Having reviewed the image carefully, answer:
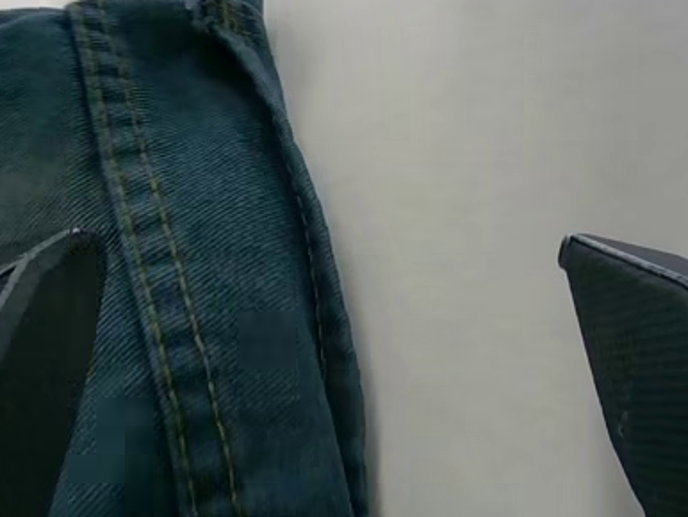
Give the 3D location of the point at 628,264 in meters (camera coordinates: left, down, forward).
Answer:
(-0.034, 0.001, 0.087)

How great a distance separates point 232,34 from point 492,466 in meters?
0.11

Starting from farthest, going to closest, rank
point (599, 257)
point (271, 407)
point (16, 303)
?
point (271, 407), point (599, 257), point (16, 303)

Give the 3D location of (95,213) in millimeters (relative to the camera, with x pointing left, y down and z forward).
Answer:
(51, -9, 139)

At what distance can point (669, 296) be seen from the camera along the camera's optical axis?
0.08 meters

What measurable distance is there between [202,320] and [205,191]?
28 mm

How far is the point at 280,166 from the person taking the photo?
149mm

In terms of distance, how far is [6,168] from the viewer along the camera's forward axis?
0.14 meters

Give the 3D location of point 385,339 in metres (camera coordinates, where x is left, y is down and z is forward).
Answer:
(-0.008, 0.016, 0.145)

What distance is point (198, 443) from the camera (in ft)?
0.39

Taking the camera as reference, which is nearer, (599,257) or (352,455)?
(599,257)

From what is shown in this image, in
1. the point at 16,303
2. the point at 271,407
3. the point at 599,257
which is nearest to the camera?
the point at 16,303

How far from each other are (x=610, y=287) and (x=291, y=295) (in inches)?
2.46

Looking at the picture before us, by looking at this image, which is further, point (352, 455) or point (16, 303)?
point (352, 455)

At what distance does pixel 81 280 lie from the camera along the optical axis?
8.6 cm

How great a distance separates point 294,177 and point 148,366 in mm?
50

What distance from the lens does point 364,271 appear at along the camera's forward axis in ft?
0.50

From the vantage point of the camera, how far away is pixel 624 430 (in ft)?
0.29

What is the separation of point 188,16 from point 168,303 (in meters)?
0.07

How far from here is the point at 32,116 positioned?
14.9 cm

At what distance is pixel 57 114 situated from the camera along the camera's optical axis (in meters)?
0.15

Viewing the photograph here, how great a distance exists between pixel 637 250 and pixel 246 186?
8.0cm

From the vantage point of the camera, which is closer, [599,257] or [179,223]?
[599,257]
